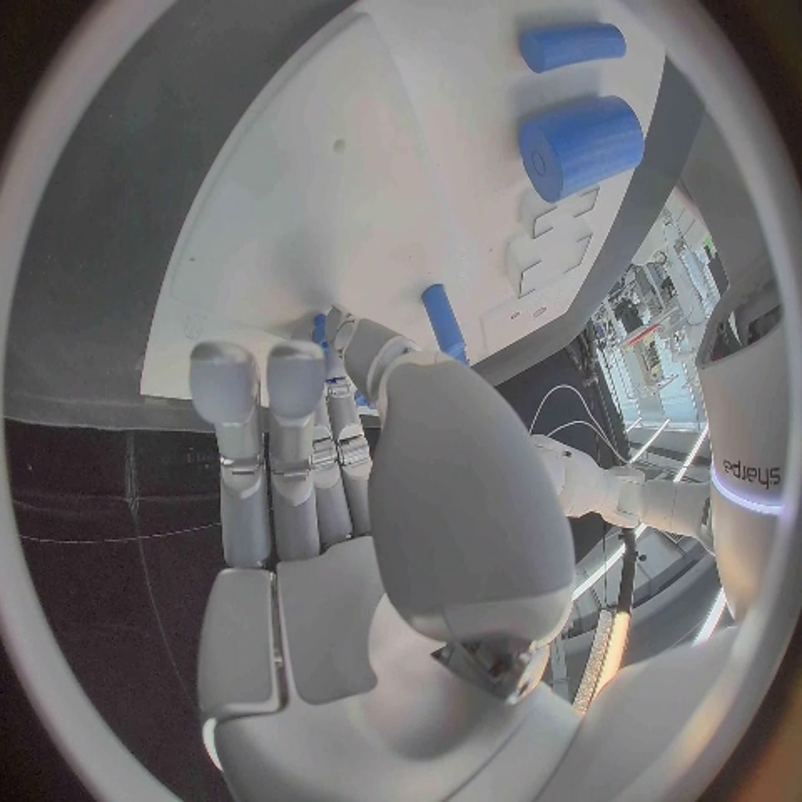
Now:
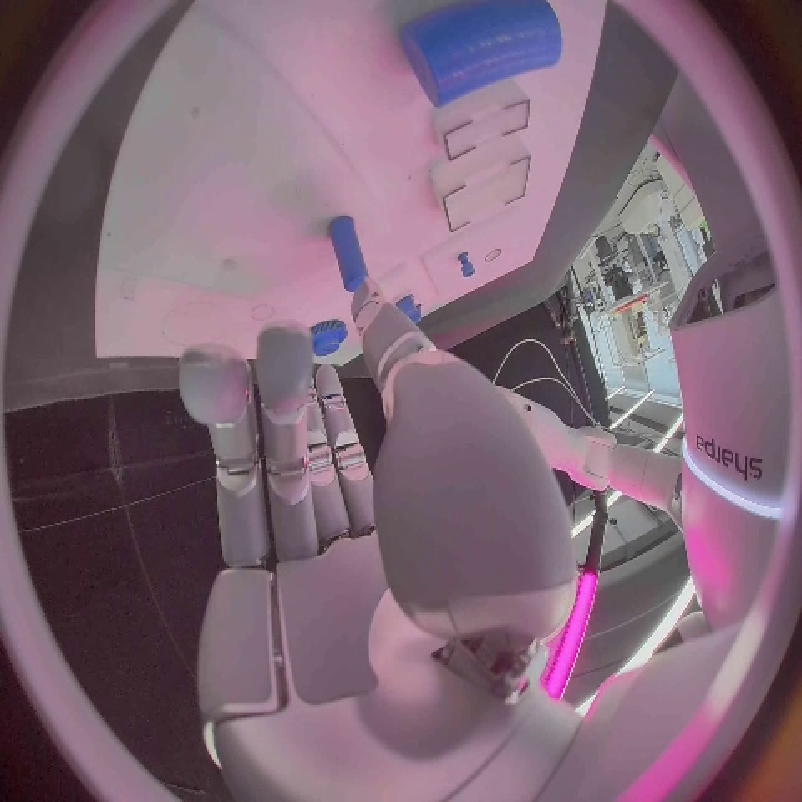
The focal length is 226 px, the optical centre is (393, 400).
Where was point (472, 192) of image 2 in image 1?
[543, 266]
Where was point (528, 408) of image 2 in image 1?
[567, 454]
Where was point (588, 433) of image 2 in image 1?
[620, 473]
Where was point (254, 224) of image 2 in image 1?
[356, 280]
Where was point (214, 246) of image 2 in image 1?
[310, 296]
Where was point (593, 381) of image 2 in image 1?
[614, 418]
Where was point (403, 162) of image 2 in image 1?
[494, 238]
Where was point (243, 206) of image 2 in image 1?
[351, 260]
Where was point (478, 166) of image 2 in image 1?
[552, 244]
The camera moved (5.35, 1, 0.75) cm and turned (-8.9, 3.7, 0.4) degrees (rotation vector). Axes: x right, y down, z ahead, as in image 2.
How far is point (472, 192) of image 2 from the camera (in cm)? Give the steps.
Match in image 1: (543, 266)
Lens distortion: too large to triangulate
Depth by eye ~ 13.0 cm
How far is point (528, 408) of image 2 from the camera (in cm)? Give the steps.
Match in image 1: (567, 454)
Lens distortion: too large to triangulate
Depth by eye ~ 37.8 cm
